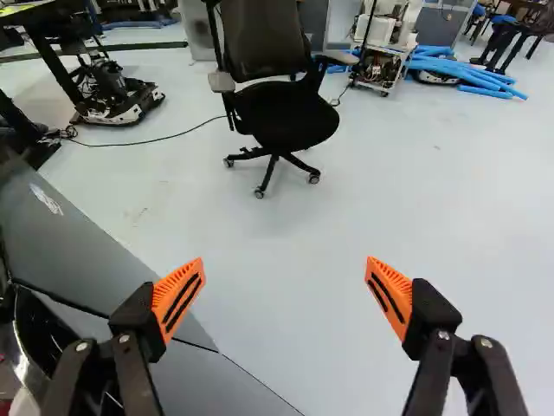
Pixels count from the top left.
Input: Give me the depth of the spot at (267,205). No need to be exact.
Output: It's about 126 centimetres away.
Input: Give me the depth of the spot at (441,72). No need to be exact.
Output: It's about 227 centimetres away.
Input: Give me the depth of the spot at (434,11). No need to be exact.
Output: It's about 240 centimetres away.
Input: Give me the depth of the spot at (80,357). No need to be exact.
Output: It's about 9 centimetres away.
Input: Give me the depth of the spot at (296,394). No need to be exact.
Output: It's about 73 centimetres away.
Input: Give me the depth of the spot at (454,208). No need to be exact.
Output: It's about 127 centimetres away.
